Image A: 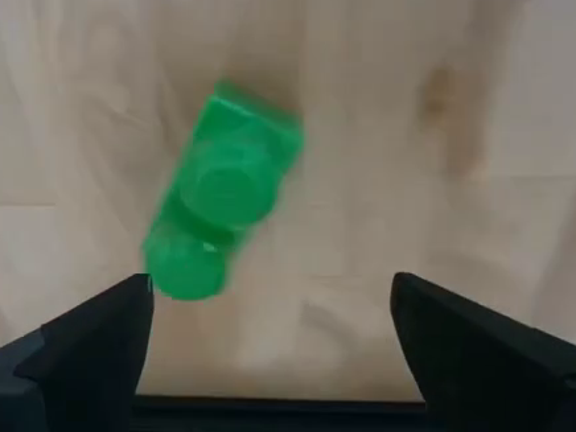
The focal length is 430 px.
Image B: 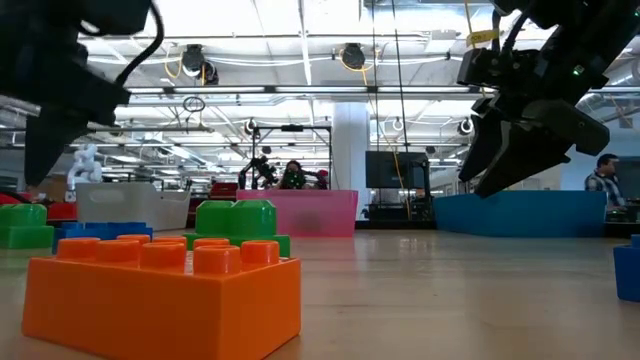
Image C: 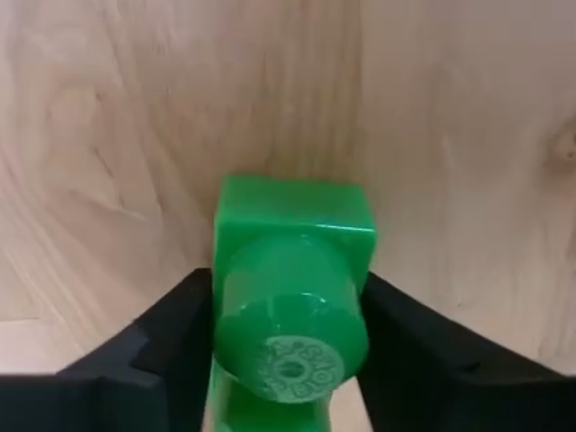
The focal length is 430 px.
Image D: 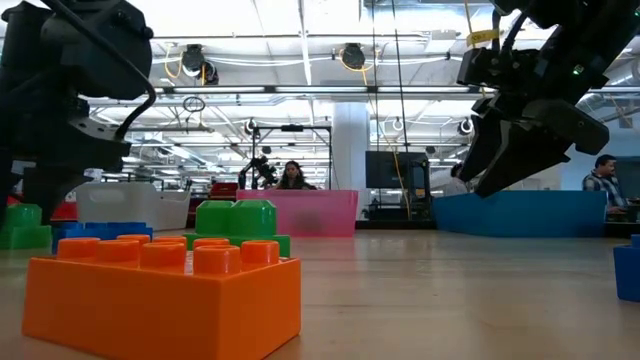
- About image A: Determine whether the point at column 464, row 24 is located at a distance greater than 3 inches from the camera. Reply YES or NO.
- YES
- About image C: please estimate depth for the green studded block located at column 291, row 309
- Estimated at 3 inches.
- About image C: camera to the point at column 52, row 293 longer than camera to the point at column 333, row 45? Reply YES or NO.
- YES
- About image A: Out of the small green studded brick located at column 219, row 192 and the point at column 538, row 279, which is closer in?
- The small green studded brick located at column 219, row 192 is closer to the camera.
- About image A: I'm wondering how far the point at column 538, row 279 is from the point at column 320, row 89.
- Around 5 inches, point to point.
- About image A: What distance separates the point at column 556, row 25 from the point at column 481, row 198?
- They're about 2 inches apart.
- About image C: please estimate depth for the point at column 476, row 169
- Roughly 4 inches from the viewpoint.
